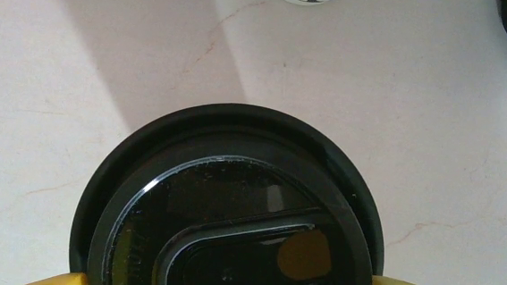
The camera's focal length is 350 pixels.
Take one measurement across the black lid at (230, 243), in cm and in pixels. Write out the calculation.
Physical span: about 8.3 cm
Endpoints: (71, 243), (382, 243)
Span in pixels = 382 - 71 = 311 px
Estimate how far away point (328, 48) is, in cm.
20.0
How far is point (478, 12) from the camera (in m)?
0.199
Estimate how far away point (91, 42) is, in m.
0.198
